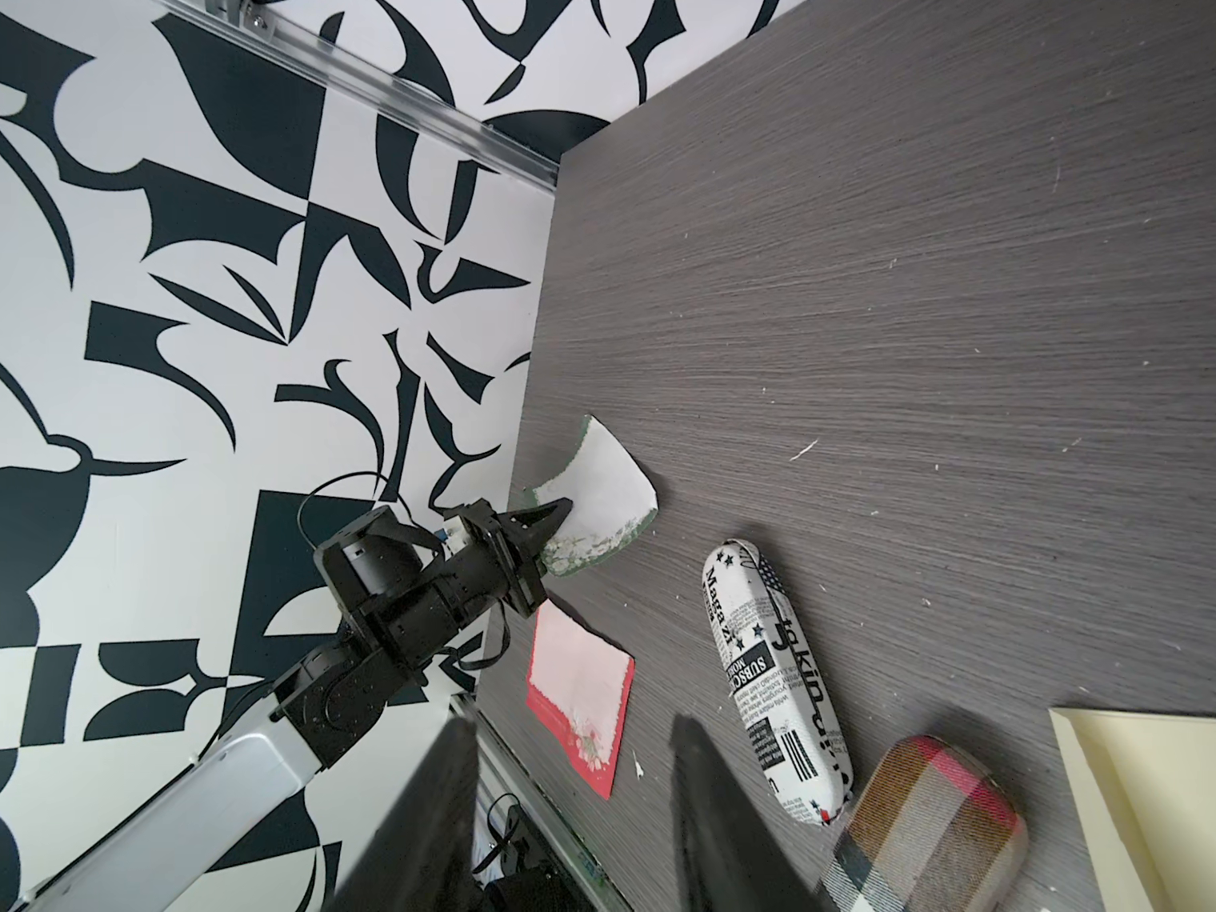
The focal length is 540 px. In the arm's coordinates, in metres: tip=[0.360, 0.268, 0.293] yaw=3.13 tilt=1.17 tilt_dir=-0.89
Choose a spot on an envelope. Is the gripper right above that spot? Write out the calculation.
Envelope: at (1210, 797)
Spot straight below the gripper: (1100, 678)
Error right in the picture ≈ 0.023 m
Error up in the picture ≈ -0.038 m
Picture right, in the arm's axes = (cos(yaw), sin(yaw)) = (cos(3.13), sin(3.13)) = (-1.000, 0.012)
Picture up, in the arm's axes = (-sin(yaw), cos(yaw)) = (-0.012, -1.000)
Move = error right × picture right + error up × picture up = 0.023 × (-1.000, 0.012) + (-0.038) × (-0.012, -1.000) = (-0.023, 0.038) m
Target = tip + move = (0.360, 0.268) + (-0.023, 0.038) = (0.337, 0.306) m
Length of the move = √((-0.023)² + 0.038²) = 0.044 m
Lined up (within 0.02 m)? 0.044 ≥ 0.02, so no
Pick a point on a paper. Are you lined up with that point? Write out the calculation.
Paper: at (602, 480)
Spot straight below the gripper: (1100, 678)
Error right in the picture ≈ -0.336 m
Error up in the picture ≈ 0.149 m
Picture right, in the arm's axes = (cos(yaw), sin(yaw)) = (cos(3.13), sin(3.13)) = (-1.000, 0.012)
Picture up, in the arm's axes = (-sin(yaw), cos(yaw)) = (-0.012, -1.000)
Move = error right × picture right + error up × picture up = -0.336 × (-1.000, 0.012) + 0.149 × (-0.012, -1.000) = (0.334, -0.153) m
Target = tip + move = (0.360, 0.268) + (0.334, -0.153) = (0.694, 0.115) m
Length of the move = √(0.334² + (-0.153)²) = 0.367 m
Lined up (within 0.02 m)? 0.367 ≥ 0.02, so no
